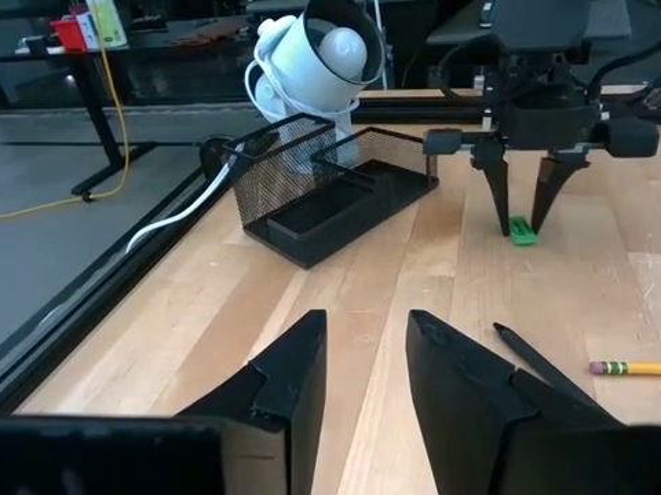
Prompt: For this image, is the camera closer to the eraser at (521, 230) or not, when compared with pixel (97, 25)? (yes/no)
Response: yes

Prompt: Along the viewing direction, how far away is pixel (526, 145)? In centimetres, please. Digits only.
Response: 34.6

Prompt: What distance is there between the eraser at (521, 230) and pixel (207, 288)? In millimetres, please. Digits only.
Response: 297

